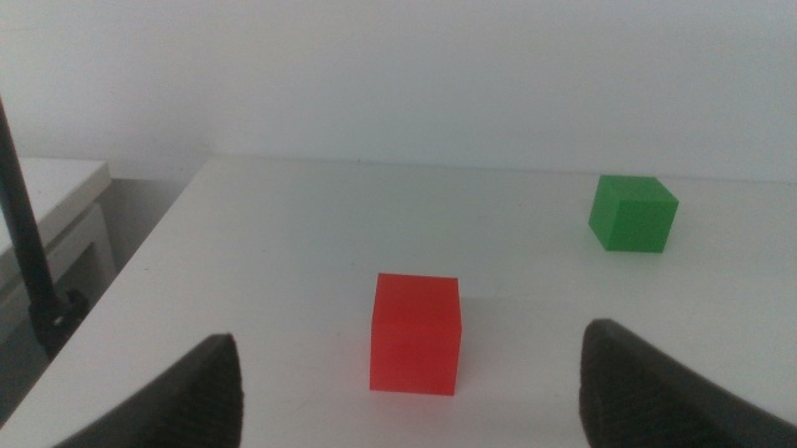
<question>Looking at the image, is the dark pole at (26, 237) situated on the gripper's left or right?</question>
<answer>Left.</answer>
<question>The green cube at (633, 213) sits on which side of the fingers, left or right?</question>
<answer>Right.</answer>
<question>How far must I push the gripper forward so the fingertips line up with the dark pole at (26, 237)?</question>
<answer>29.7 centimetres.</answer>
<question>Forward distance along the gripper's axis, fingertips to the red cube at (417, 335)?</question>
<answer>18.0 centimetres.</answer>
